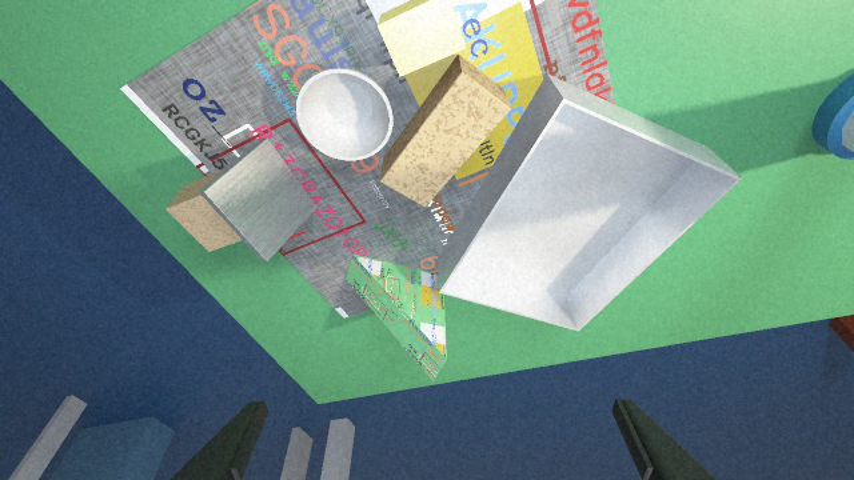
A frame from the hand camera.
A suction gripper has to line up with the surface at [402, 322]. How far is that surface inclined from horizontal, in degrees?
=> 47°.
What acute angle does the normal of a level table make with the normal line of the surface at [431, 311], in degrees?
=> 90°.
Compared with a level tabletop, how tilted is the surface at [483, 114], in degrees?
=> 0°.
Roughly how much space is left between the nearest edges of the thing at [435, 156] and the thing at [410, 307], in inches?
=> 5 inches.
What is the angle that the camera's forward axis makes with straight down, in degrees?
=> 41°.
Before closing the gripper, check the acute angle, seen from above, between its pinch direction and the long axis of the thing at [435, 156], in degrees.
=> 53°.
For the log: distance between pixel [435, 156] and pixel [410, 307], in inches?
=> 7 inches.
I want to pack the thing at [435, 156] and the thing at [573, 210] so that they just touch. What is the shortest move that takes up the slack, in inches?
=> 1 inch.
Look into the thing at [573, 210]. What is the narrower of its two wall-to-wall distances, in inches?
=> 7 inches.
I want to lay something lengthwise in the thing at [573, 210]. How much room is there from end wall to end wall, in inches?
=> 9 inches.
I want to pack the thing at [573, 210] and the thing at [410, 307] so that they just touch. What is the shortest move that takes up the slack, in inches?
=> 1 inch.
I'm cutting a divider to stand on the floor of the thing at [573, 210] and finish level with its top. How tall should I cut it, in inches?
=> 2 inches.
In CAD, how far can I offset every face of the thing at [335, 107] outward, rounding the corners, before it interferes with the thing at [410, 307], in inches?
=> 6 inches.
